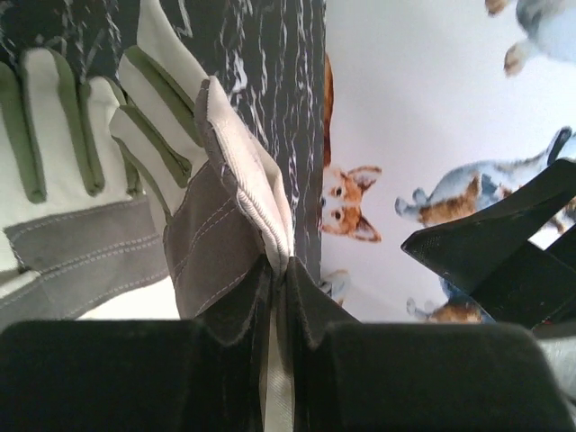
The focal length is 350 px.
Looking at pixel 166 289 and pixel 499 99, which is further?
pixel 499 99

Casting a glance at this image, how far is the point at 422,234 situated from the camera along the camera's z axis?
18.8 cm

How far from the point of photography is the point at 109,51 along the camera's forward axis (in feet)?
0.841

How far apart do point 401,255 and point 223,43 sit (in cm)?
48.5

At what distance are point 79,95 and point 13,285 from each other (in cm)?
12.8

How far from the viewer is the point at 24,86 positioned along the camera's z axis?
0.661 ft

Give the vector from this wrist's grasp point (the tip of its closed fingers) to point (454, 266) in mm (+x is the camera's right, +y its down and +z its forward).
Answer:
(102, 9, 56)

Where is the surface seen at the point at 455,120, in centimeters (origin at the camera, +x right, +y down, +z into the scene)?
(29.5, -16.7, 59.1)

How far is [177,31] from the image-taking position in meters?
0.313

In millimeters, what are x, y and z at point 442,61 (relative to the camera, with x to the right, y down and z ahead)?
(271, -265, 588)

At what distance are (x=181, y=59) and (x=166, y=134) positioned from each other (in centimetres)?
3.8

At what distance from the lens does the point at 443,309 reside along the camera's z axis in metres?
0.642

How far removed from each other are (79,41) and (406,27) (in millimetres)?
554

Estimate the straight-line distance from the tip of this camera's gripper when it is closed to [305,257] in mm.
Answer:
462

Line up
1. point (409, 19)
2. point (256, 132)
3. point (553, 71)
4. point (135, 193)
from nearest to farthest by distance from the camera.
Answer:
point (135, 193) → point (256, 132) → point (553, 71) → point (409, 19)

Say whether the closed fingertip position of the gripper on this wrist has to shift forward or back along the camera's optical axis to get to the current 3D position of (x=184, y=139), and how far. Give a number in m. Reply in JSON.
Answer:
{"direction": "forward", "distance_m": 0.028}

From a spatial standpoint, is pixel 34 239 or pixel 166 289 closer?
pixel 34 239

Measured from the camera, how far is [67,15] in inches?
9.02

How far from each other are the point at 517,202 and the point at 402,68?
1.620ft

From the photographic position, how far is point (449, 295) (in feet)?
2.080

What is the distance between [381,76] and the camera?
63.8 cm

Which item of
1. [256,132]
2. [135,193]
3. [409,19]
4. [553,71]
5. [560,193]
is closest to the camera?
[560,193]

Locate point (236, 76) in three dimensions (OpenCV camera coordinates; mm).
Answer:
(-50, -160, 392)

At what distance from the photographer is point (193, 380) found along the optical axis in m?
0.033

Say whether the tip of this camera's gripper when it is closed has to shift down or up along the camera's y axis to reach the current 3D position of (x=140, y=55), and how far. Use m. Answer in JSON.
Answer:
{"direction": "up", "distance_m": 0.103}

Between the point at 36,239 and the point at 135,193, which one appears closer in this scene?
the point at 36,239

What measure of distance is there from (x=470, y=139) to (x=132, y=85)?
0.564m
